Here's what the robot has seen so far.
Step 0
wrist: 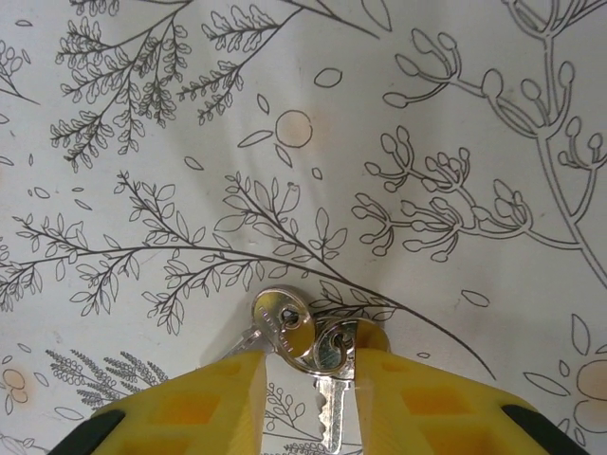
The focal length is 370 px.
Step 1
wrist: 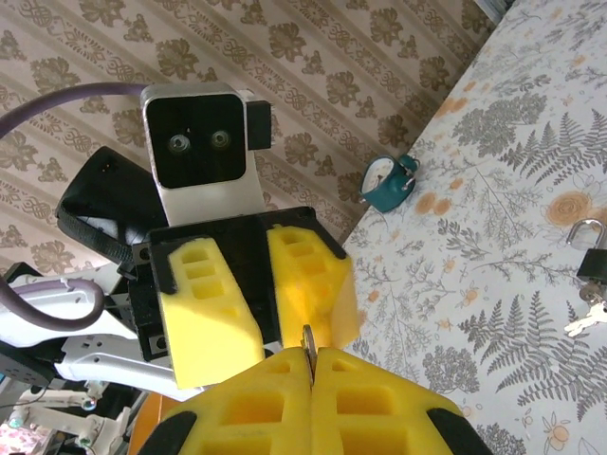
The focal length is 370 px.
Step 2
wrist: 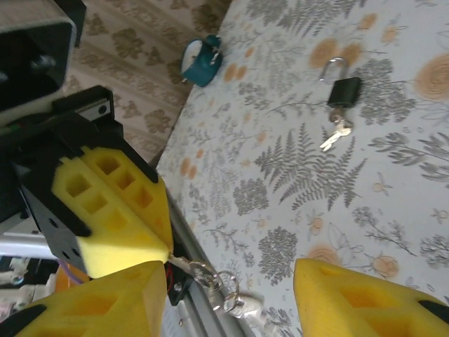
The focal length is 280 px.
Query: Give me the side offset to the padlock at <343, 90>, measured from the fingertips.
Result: right: 12.2 cm
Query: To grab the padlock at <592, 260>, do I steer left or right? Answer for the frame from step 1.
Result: right
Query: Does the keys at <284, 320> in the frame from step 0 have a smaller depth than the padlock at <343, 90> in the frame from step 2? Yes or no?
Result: yes
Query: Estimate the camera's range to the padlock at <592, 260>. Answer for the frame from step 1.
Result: approximately 31.3 cm
